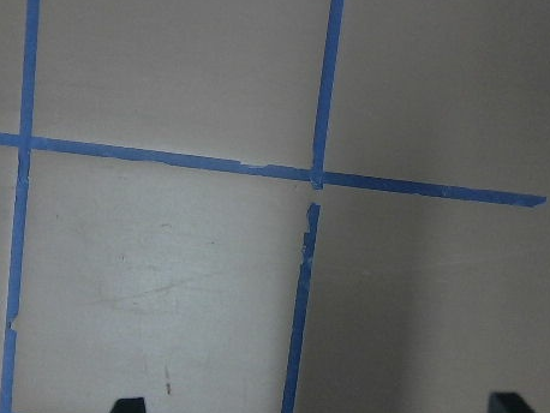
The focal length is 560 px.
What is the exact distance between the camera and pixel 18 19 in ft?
1.453

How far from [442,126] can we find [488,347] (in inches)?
7.40

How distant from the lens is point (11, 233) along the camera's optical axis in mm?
462

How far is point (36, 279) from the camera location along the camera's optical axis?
466 mm

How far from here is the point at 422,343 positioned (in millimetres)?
466

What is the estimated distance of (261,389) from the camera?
473 millimetres

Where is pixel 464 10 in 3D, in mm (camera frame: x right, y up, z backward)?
(148, 153, -436)

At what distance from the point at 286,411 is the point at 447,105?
287 millimetres

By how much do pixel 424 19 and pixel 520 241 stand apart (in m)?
0.195

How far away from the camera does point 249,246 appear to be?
460 mm

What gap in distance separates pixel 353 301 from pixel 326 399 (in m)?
0.088

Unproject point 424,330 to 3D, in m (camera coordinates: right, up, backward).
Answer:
(0.125, -0.104, -0.465)

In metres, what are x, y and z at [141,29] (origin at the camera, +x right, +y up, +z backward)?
(-0.106, 0.141, -0.442)

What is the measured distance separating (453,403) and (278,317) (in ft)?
0.544

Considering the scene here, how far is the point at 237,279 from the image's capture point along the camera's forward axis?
463 millimetres

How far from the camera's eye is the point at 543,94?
1.450ft

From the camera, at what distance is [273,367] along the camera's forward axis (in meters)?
0.471

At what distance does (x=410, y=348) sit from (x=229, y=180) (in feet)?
0.674
